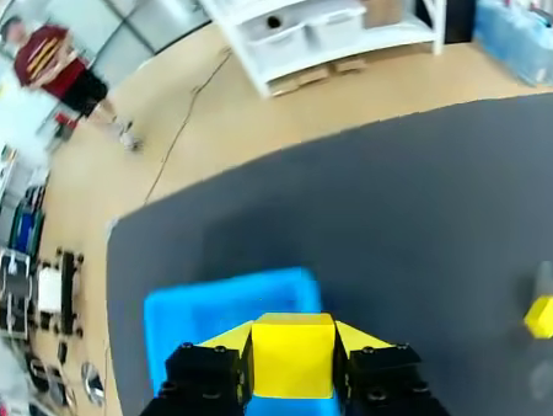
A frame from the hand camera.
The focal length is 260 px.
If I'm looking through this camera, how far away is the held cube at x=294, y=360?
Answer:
0.100 m
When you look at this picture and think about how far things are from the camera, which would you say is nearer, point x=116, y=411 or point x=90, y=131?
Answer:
point x=116, y=411
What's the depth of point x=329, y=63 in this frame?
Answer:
1.333 m
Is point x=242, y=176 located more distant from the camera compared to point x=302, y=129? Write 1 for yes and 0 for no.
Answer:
0
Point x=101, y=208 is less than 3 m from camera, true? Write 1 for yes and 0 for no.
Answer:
1
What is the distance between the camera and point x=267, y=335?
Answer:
0.103 m
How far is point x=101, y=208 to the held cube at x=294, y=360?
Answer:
2.077 m
